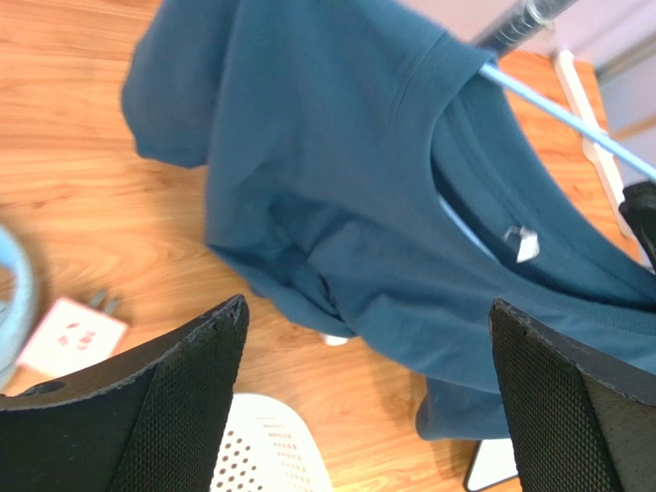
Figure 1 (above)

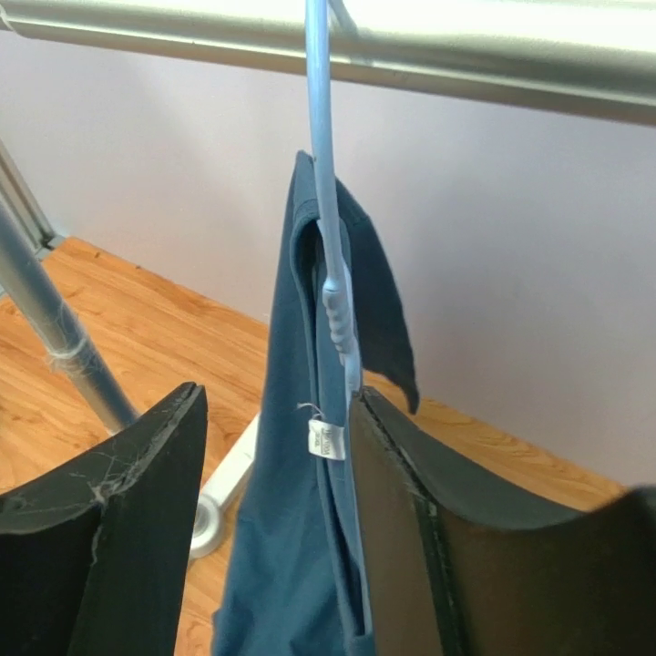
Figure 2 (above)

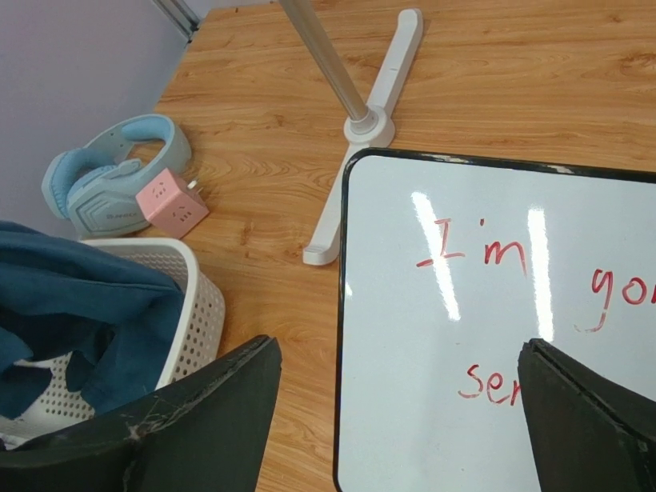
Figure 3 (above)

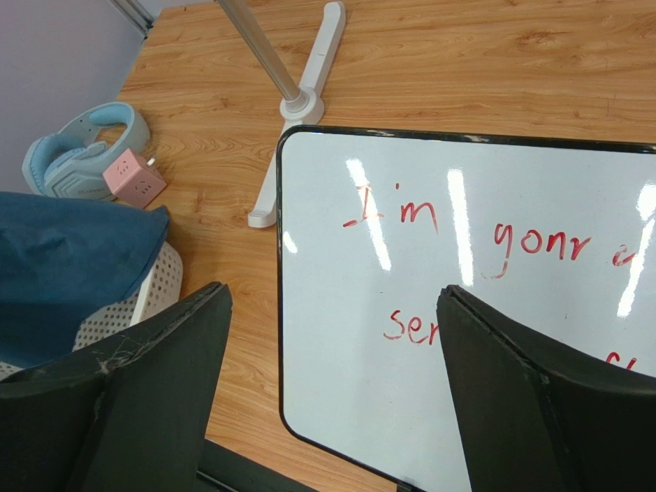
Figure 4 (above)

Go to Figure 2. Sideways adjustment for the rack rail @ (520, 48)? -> Right by 0.038 m.
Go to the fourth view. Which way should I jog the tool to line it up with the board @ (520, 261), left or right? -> Right.
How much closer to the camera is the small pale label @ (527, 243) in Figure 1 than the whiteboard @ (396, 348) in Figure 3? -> 0.159 m.
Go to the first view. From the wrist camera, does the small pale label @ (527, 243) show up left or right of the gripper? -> Right.
